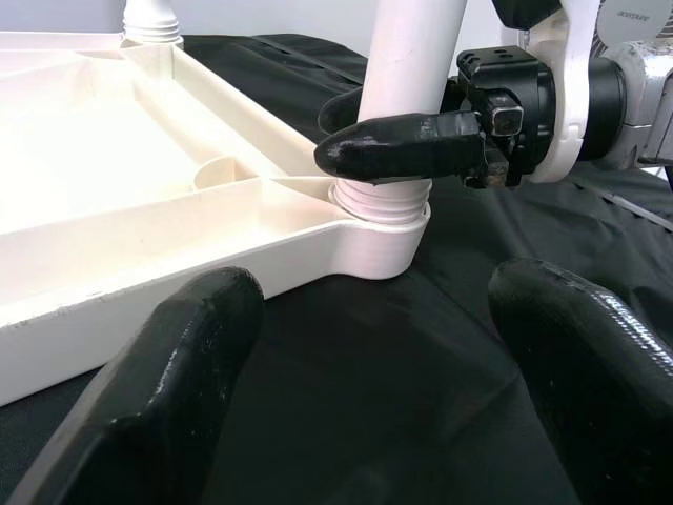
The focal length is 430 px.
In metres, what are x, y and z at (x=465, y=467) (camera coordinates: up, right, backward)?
(-0.086, 0.050, -0.171)

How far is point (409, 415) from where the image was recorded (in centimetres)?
18.5

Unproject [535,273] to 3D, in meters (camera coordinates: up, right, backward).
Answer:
(-0.004, 0.039, -0.087)

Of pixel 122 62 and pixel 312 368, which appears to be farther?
pixel 122 62

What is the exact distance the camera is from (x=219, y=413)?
74 mm

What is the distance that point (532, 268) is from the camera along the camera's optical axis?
0.290 feet

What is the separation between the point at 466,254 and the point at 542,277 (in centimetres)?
20.9

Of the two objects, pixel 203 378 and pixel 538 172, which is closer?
pixel 203 378

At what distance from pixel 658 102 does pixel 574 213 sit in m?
0.223

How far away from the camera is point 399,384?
196mm

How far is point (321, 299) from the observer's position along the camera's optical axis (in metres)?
0.234

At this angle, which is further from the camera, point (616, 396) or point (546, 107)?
point (546, 107)

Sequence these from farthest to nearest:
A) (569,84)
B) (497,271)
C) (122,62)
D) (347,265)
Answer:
(122,62)
(347,265)
(569,84)
(497,271)

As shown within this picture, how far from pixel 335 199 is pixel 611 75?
13.5 cm

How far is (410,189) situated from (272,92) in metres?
0.319

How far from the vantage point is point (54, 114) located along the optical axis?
0.316 meters

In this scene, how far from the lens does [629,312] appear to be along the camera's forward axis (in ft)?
0.226

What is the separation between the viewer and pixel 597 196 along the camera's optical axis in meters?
0.415

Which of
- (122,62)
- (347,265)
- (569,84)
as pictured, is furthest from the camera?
(122,62)

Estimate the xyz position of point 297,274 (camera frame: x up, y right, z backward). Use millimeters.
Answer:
(-11, -23, -220)

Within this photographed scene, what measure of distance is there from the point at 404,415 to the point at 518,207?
242 millimetres

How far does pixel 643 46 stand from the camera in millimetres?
179

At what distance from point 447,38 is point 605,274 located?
224mm
